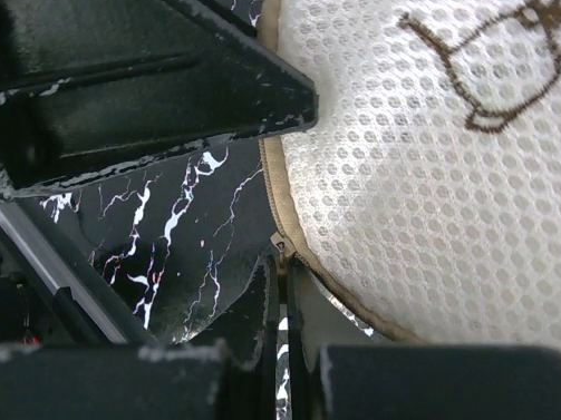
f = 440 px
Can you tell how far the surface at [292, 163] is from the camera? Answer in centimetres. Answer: 13.3 centimetres from the camera.
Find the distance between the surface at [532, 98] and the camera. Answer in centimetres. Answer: It's about 9.7 centimetres away.
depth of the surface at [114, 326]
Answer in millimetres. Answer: The camera is 331 millimetres from the surface at [114, 326].
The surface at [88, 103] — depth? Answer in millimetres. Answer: About 111 millimetres.
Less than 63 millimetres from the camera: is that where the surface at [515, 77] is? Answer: No.
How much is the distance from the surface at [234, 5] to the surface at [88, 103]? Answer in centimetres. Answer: Close to 18.7 centimetres.
